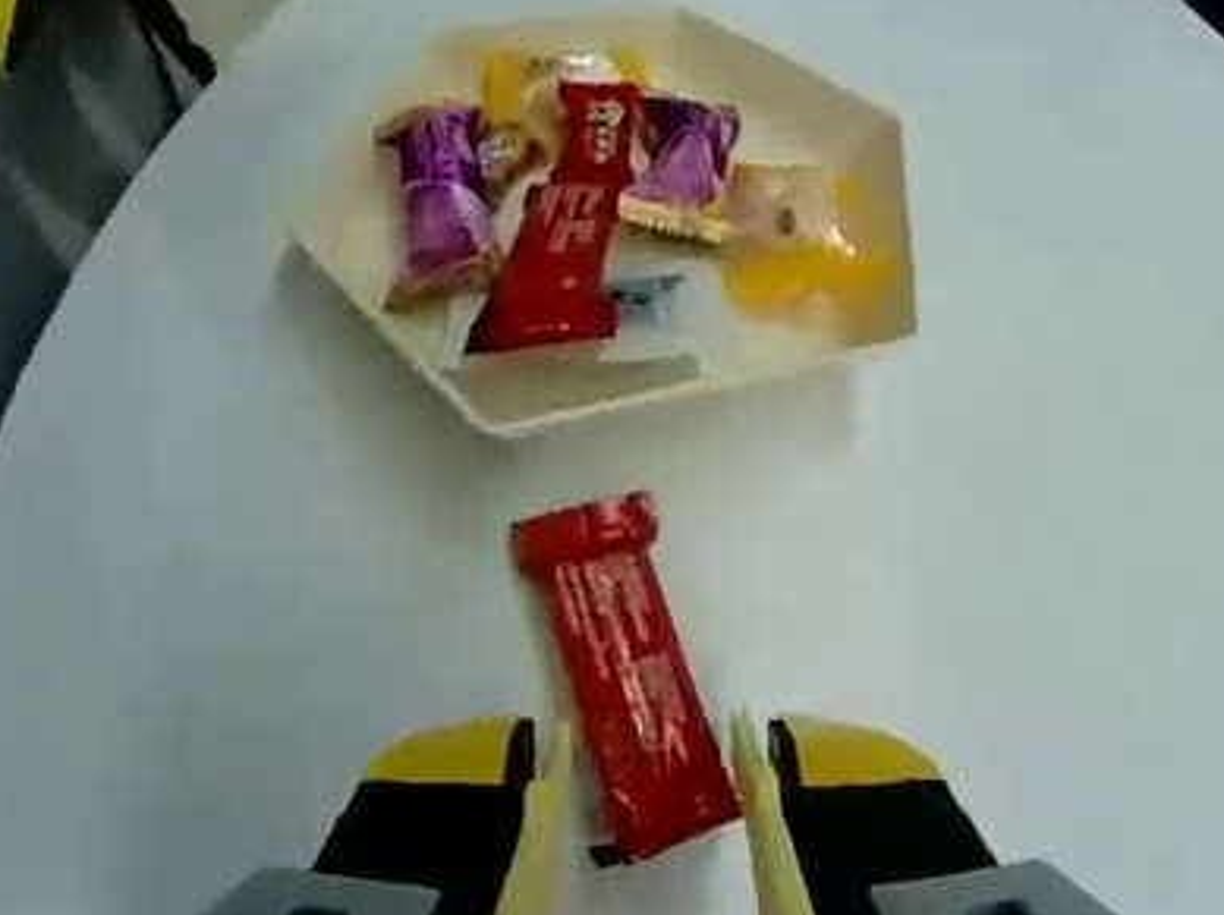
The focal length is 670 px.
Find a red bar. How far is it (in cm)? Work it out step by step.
Pixel: (637, 671)
Endpoints: (570, 694), (688, 660)
Apparent span = √((688 − 570)² + (694 − 660)²) = 123 px
Real span ≈ 2.7 cm
Depth = focal length × real span ÷ apparent span = 670 × 2.7 ÷ 123 = 14.7 cm
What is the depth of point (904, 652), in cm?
16.1
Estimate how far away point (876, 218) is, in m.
0.21
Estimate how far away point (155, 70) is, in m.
0.24
